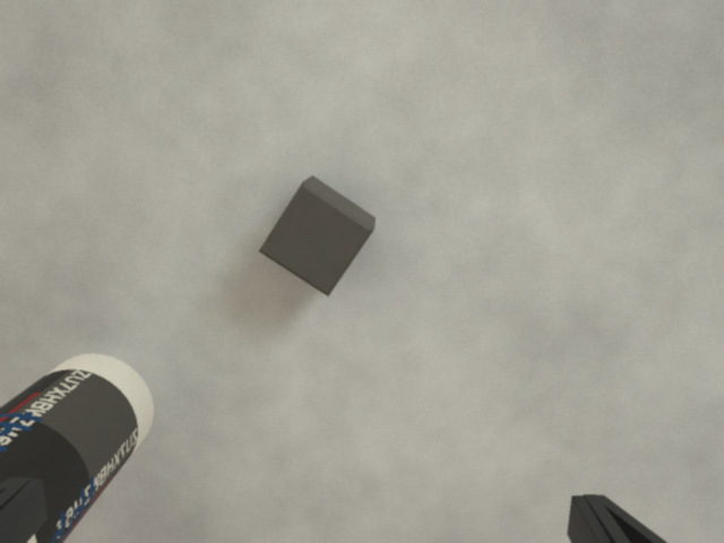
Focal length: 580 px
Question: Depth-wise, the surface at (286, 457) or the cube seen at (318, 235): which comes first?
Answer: the cube seen at (318, 235)

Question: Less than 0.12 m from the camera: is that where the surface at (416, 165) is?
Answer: no

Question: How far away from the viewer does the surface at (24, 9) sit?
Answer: around 0.192 m

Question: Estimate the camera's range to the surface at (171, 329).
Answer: around 0.217 m

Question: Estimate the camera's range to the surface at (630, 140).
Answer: around 0.194 m

